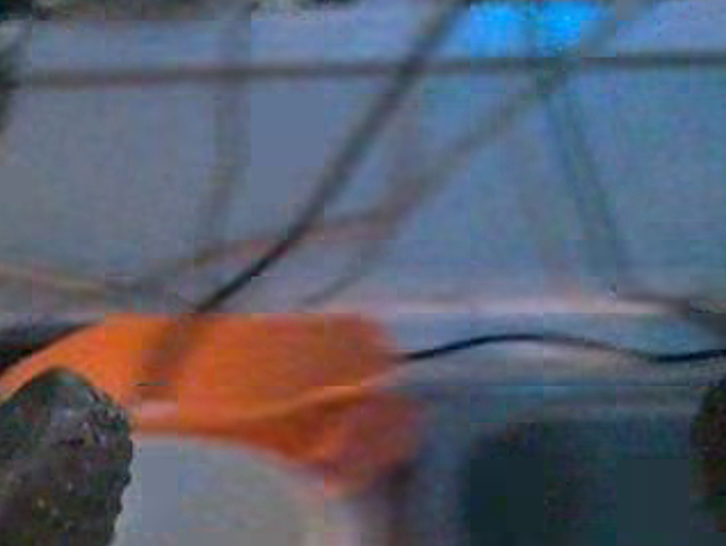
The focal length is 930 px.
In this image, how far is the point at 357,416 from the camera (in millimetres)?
454

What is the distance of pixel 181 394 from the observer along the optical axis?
51.2 centimetres

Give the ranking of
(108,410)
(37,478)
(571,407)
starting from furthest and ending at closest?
(571,407)
(108,410)
(37,478)

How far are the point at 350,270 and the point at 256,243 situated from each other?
6.6cm

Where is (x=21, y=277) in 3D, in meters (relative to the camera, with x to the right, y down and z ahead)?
(-0.241, 0.004, 0.642)

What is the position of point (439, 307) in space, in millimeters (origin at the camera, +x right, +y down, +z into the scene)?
(52, 25, 638)

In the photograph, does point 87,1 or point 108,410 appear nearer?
point 108,410

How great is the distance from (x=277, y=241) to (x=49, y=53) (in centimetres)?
19.2

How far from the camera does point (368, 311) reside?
0.64 metres

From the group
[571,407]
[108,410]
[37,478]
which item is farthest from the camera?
[571,407]

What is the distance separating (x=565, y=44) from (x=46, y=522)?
0.55 meters

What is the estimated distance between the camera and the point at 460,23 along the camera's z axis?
585 millimetres

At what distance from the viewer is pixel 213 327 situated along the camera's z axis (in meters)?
0.53

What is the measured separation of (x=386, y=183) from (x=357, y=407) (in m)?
0.20

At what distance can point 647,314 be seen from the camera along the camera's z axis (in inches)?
24.47

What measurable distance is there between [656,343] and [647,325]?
15 mm

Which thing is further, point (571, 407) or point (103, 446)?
point (571, 407)

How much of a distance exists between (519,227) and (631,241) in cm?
7.3

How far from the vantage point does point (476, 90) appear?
59.2cm

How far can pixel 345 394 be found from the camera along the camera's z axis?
1.326ft

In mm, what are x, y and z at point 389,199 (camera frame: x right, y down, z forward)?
(17, -47, 610)

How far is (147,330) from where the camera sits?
0.53m
